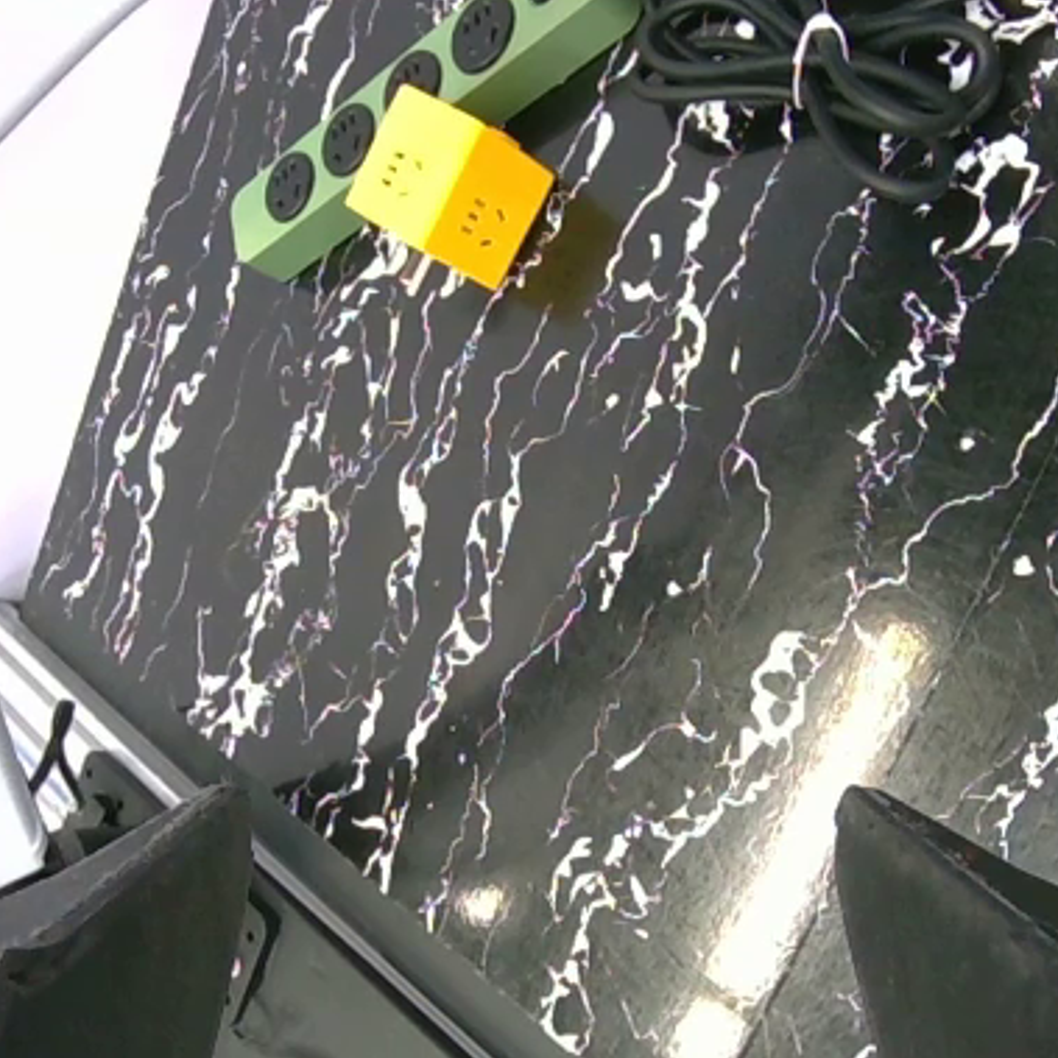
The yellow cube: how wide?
About 7.7 cm.

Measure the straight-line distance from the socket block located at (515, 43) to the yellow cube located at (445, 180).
About 7.9 cm.

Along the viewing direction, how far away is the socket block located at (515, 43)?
About 48.5 cm.

